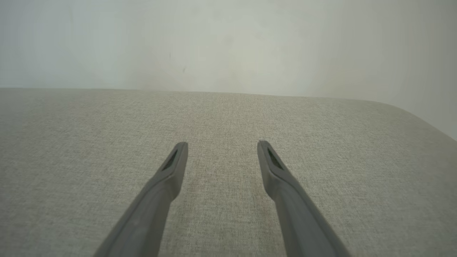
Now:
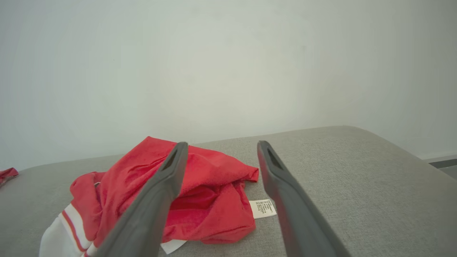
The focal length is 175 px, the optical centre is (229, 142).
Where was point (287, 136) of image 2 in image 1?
[314, 100]
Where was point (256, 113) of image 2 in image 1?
[271, 65]
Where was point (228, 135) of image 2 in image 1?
[228, 88]
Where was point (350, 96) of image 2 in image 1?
[397, 68]
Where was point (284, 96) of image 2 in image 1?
[314, 48]
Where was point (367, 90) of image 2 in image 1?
[420, 65]
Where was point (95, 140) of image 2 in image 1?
[50, 64]
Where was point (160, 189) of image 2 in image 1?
on the gripper
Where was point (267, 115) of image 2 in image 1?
[285, 71]
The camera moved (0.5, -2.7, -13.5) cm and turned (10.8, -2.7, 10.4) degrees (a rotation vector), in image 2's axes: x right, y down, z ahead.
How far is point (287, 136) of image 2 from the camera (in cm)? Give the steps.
In image 1: (314, 100)
Lens distortion: small
With the camera's turn undone = (314, 100) rotated by (-10.8, 2.7, -10.4) degrees = (315, 118)
Shift in x = 315 - 287 = 28 px
Pixels from centre = 315 - 229 = 86 px
Depth = (focal length * move right - pixels from centre * move ahead) / shift = (175 * 0.5 - 86 * (-13.5)) / 28 = (87.5 - (-1161)) / 28 = 1248.5 / 28 = 44.6 cm
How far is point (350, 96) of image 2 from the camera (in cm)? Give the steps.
In image 1: (397, 68)
Lens distortion: too large to triangulate
Depth by eye ≈ 56.0 cm
